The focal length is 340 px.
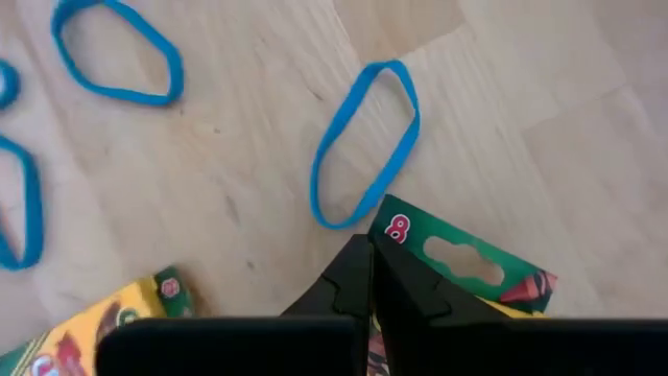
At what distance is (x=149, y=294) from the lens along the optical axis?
0.153 meters

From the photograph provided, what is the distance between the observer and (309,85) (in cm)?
15.5

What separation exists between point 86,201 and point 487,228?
19.3 centimetres

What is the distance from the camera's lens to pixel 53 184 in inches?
6.67

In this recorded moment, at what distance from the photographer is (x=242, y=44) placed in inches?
6.26

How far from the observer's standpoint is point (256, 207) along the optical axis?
0.514ft

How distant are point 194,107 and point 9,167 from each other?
10.6 cm

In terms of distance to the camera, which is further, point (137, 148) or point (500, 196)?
point (137, 148)

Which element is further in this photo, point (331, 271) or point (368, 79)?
point (368, 79)

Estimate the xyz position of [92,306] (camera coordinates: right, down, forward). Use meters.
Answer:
(-0.122, 0.059, 0.166)

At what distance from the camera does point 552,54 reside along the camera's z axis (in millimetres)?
143

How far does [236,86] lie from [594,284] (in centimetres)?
17.9

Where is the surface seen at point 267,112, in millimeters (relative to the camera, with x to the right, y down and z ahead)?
(-32, -36, 157)

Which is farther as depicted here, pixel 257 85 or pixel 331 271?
pixel 257 85

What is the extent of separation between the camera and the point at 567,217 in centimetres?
14.0

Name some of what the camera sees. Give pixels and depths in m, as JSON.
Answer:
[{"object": "yellow-and-green crayon box", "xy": [458, 265], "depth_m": 0.145}]

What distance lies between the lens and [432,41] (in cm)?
14.9

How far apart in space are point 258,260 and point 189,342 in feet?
0.408
